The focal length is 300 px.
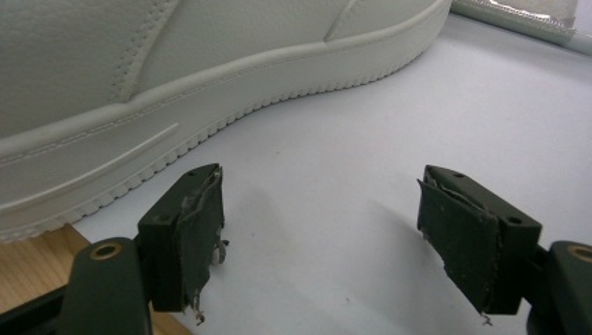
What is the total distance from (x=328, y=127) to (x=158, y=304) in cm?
10.0

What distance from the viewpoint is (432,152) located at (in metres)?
0.135

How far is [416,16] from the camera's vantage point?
0.154 metres

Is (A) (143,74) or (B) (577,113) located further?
(B) (577,113)

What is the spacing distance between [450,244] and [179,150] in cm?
10.0

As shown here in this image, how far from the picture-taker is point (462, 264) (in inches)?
2.85

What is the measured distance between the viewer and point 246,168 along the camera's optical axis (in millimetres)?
123

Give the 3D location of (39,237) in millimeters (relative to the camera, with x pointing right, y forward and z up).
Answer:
(-96, 113, -26)

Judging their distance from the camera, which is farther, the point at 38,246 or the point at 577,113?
the point at 577,113

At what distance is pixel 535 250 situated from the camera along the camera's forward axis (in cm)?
6.2

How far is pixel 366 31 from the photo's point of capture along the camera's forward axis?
5.46 inches

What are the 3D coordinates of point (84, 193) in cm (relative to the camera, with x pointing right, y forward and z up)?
(-6.9, 9.9, -0.8)

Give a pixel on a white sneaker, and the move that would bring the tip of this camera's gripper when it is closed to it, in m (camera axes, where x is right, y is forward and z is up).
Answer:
(173, 63), offset (-0.047, -0.018, 0.041)

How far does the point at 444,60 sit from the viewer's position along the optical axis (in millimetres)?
183

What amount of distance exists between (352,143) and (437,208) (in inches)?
2.31

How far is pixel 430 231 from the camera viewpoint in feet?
0.287

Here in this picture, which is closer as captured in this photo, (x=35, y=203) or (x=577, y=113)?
(x=35, y=203)

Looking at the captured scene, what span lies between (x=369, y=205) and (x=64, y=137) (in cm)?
10.1
